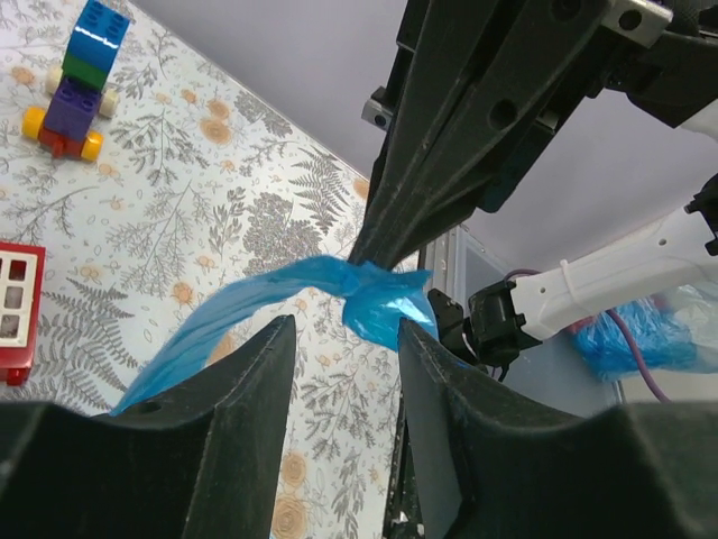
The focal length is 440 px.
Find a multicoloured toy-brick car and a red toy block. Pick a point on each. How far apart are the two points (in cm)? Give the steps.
Multicoloured toy-brick car: pixel (75, 84), depth ~ 37.0 cm
Red toy block: pixel (20, 261), depth ~ 32.2 cm
Gap in the image plane ~ 15.2 cm
Depth gap = 37.0 - 32.2 = 4.8 cm
Total distance = sqrt(gap in the image plane**2 + depth gap**2) = sqrt(15.2**2 + 4.8**2) = 15.9 cm
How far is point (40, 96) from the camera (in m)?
0.428
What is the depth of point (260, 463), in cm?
8.9
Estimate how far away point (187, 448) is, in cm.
5.1
